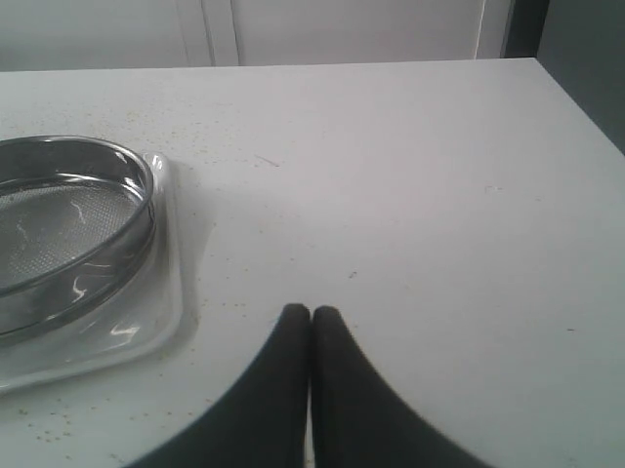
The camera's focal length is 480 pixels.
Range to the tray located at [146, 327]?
approx. 32.3 cm
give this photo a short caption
kitchenware on a pale tabletop
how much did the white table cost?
i can't tell what the table cost from a photo.
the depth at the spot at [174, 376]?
approx. 29.4 cm
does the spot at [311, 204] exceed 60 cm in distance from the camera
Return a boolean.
false
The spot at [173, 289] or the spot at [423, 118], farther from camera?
the spot at [423, 118]
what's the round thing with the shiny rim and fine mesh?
a metal sieve
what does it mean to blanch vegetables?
boil briefly, then chill in ice water
